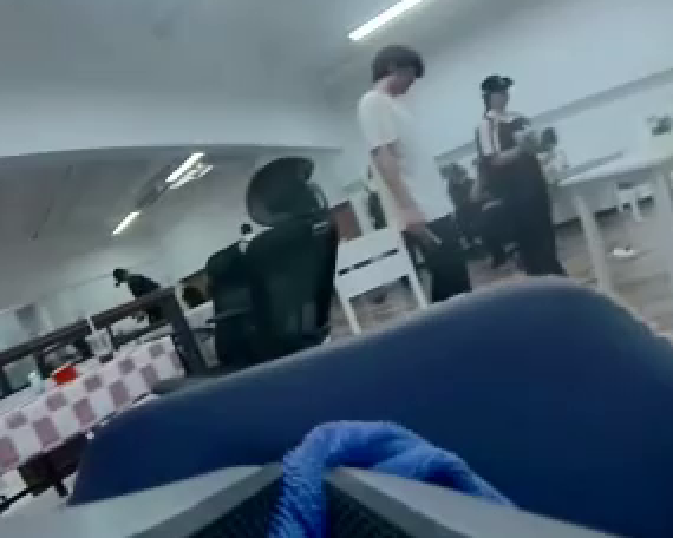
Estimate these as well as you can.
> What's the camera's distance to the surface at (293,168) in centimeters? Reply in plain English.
Judging by eye, the surface at (293,168) is 96 cm from the camera.
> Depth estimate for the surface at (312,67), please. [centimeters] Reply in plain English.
The surface at (312,67) has a depth from the camera of 460 cm.
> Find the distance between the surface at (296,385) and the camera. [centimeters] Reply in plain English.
Along the camera's viewing axis, the surface at (296,385) is 15 cm out.
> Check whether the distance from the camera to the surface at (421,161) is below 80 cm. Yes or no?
no
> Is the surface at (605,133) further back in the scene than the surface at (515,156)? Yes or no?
yes
